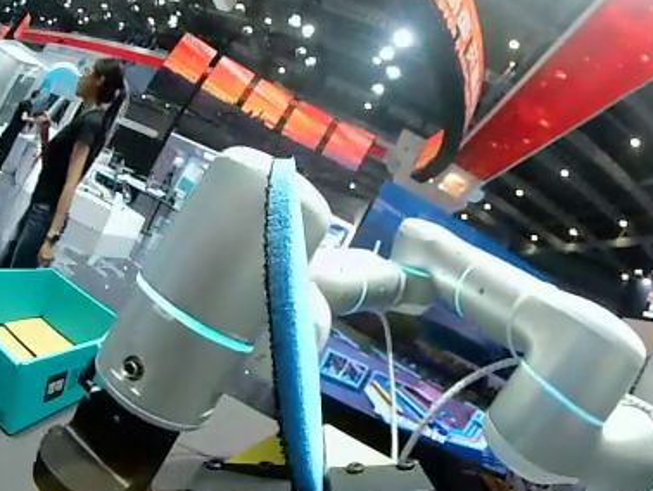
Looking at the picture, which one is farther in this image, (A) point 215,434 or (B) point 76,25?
(B) point 76,25

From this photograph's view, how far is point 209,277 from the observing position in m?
0.200

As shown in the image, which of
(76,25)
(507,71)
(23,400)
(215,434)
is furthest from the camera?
(76,25)

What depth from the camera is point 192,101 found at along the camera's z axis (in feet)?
20.985

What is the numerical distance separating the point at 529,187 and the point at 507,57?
9.267 feet

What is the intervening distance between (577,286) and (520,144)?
3.308 m

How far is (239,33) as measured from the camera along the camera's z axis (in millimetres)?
6158

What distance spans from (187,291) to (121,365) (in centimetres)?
6.9

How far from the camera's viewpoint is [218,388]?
218 mm

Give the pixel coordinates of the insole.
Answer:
(292, 401)

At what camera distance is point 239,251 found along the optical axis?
20.4cm

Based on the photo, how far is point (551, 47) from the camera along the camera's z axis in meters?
3.685

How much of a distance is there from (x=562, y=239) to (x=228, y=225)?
26.206ft

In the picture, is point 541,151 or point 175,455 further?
point 541,151

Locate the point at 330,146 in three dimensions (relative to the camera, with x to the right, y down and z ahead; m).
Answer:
(0.079, -1.883, 6.753)

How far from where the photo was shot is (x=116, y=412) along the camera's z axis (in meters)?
0.204

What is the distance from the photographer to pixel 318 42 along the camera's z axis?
5.711 metres

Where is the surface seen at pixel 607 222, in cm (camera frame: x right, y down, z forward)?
(538.3, -64.9, 553.4)
